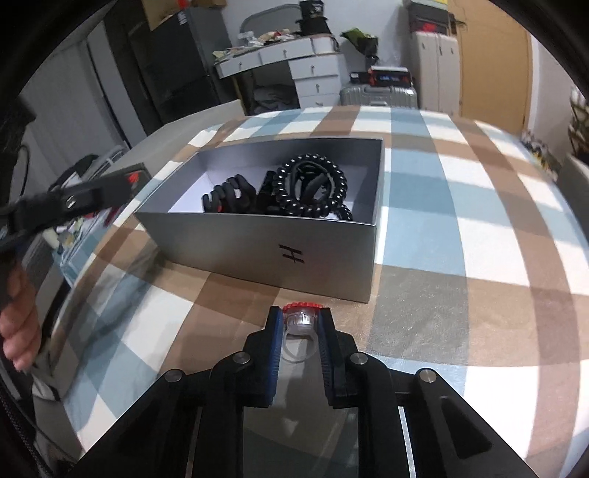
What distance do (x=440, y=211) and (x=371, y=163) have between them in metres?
0.078

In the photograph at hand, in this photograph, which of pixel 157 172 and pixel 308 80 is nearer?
pixel 157 172

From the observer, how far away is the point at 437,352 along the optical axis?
0.103 m

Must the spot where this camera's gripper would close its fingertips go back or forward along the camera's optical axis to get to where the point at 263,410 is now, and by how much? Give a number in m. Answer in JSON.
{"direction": "back", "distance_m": 0.026}

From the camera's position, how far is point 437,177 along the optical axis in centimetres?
20.0

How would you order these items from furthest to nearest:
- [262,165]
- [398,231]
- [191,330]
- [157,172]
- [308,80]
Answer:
[308,80] → [157,172] → [262,165] → [398,231] → [191,330]

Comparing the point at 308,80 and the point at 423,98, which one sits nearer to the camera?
the point at 423,98

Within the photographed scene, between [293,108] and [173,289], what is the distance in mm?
1882

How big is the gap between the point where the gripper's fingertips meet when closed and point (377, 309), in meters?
0.046

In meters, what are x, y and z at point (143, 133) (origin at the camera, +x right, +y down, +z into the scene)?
(-1.945, -1.513, 1.997)

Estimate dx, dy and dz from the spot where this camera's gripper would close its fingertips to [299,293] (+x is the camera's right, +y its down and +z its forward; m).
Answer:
(-0.002, -0.011, 0.018)

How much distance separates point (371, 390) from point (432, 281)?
0.100 meters

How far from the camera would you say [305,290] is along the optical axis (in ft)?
0.472

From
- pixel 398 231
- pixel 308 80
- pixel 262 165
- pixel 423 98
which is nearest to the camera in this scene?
pixel 398 231

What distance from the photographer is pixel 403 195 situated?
19.1 centimetres

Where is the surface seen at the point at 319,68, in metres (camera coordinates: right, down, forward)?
(0.129, -1.279, 1.157)

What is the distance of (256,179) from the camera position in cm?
20.8

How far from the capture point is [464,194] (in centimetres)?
17.7

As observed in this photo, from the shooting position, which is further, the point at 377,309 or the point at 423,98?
the point at 423,98

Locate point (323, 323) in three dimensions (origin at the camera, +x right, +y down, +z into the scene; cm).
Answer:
(1.1, 3.2, 10.3)

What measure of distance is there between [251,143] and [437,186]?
18.3 cm

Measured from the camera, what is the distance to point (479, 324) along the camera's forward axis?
0.343 ft

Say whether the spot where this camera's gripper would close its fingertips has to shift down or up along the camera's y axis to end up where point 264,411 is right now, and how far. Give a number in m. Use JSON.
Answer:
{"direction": "down", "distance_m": 0.049}

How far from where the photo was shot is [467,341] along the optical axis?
10.1 cm

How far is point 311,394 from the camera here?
0.345ft

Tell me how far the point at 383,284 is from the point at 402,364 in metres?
0.053

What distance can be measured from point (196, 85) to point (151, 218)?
6.790ft
